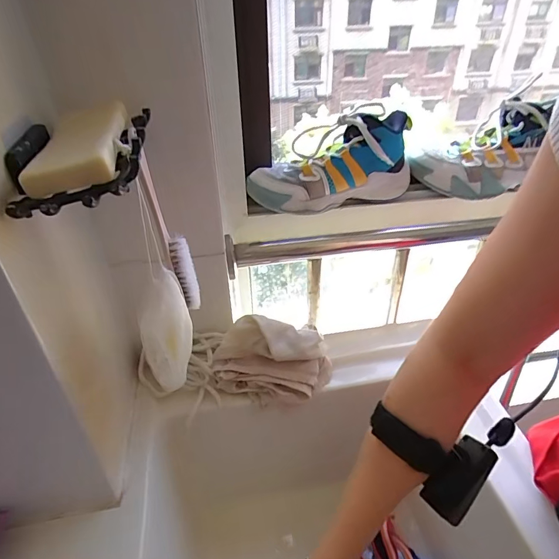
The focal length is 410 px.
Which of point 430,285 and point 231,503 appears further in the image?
point 430,285

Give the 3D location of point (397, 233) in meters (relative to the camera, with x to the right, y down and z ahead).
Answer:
(0.164, -0.064, 0.567)

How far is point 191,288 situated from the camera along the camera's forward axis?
0.36 metres

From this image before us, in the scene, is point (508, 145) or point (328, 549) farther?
point (508, 145)

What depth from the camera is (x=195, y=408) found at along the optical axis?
47.0 centimetres

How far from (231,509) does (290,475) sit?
84 millimetres

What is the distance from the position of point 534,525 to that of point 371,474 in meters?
0.18

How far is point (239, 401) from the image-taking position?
1.565ft

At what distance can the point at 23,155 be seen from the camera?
0.26 meters

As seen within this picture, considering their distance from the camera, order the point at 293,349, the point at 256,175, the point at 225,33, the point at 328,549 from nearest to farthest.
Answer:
the point at 328,549
the point at 293,349
the point at 256,175
the point at 225,33

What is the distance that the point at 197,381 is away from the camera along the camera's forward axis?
483 mm

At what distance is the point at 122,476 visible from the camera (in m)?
0.38

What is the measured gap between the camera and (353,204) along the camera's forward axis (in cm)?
59.6

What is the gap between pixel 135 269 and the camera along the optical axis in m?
0.45

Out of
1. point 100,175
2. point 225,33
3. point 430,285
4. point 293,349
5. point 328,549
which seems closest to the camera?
point 100,175

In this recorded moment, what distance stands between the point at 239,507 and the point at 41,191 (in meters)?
0.44

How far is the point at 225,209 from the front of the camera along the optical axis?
1.818 ft

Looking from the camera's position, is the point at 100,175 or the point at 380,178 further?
the point at 380,178

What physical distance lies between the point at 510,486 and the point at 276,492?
277 millimetres

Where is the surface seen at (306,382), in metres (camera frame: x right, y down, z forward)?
(0.031, 0.120, 0.474)

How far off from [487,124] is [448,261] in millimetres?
218

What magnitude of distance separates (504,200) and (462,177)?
91mm

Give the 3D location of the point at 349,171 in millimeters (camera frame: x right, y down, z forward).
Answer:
(95, -147, 552)
